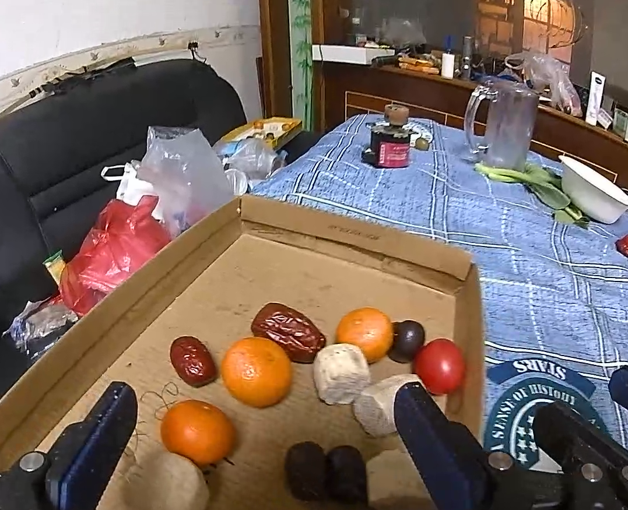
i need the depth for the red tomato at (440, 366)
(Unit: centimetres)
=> Approx. 18.6 cm.
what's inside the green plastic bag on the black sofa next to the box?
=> the bag right beside the box is red, not green, and i can't tell what's inside it.
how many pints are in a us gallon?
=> there are 8 us pints in a us gallon.
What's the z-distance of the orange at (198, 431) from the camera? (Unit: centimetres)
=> Approx. 12.9 cm.
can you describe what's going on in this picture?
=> an open cardboard box holding various fruits and some pale chunks sits in front of the camera, with dark gripper fingers at the bottom edge. behind it is a table with a blue patterned cloth, holding a clear pitcher, a jar, some leafy greens and a white bowl. a black sofa with plastic bags on it is off to the left.
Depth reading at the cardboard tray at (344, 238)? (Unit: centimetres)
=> Approx. 28.6 cm.
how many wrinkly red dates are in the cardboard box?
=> there are two wrinkly red dates in the box.
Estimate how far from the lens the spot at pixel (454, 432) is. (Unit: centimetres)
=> Approx. 8.0 cm.
